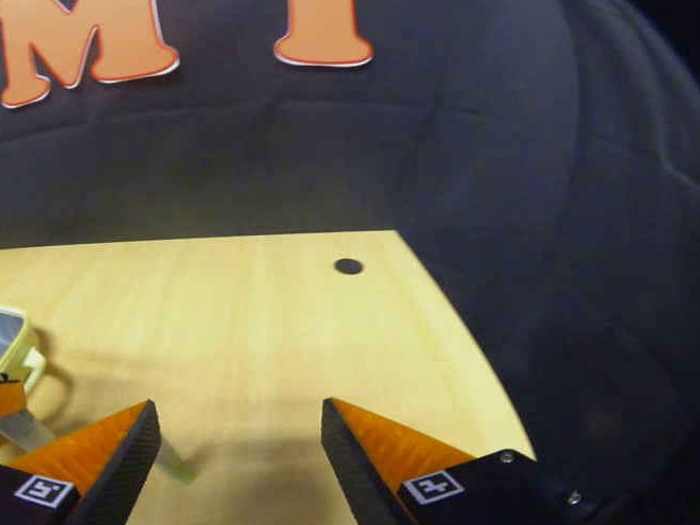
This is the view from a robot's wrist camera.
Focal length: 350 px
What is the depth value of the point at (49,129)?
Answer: 39.2 cm.
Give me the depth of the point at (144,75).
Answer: 40.3 cm.
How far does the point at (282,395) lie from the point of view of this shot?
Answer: 35.1 cm.
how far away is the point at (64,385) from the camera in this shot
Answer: 28.1 cm.
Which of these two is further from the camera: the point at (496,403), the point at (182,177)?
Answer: The point at (182,177).
